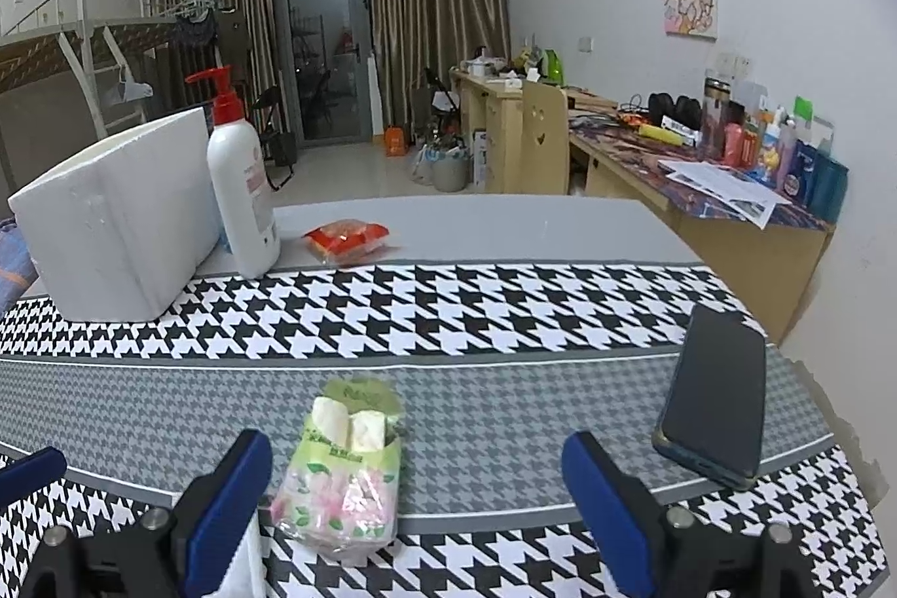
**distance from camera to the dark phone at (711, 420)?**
approx. 190 mm

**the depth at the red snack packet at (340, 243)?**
approx. 352 mm

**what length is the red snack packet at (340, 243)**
approx. 74 mm

